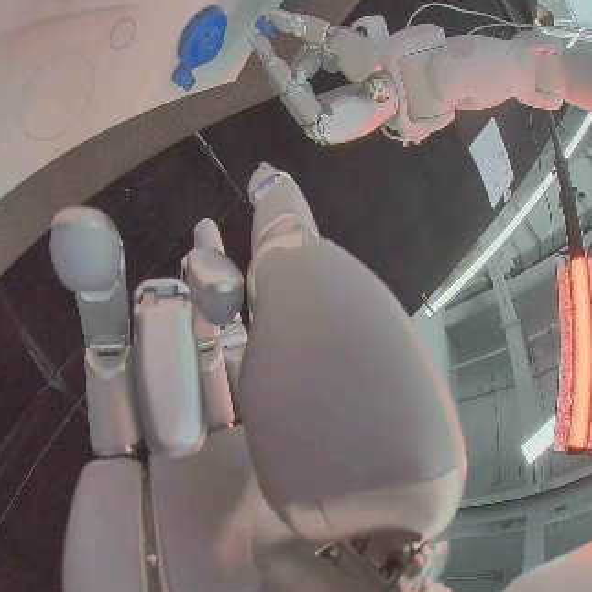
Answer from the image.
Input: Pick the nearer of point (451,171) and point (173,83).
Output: Point (173,83) is in front.
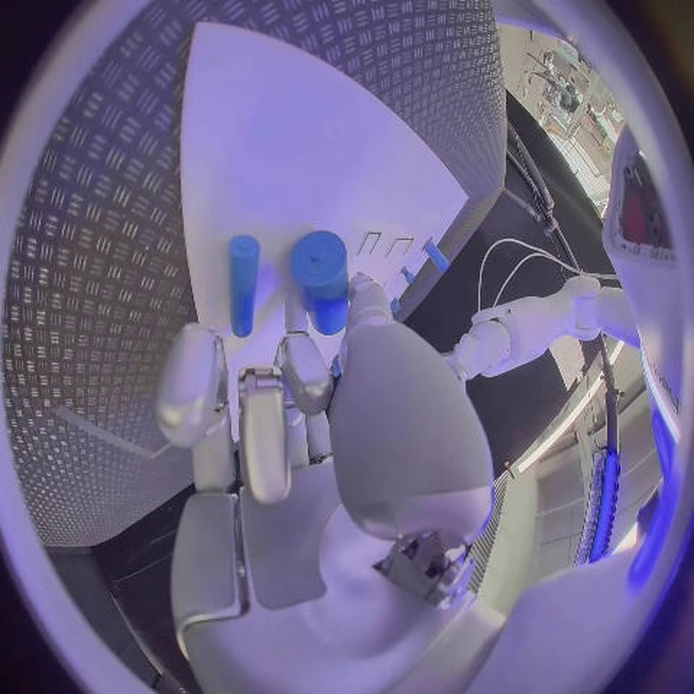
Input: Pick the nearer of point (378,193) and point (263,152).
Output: Point (263,152) is in front.
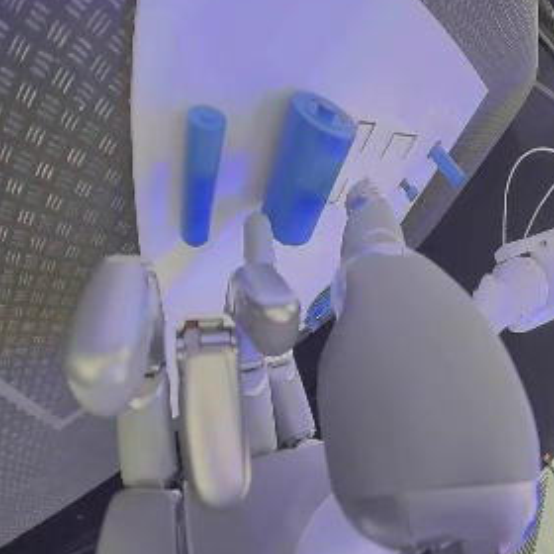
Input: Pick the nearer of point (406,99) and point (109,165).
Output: Point (109,165) is in front.
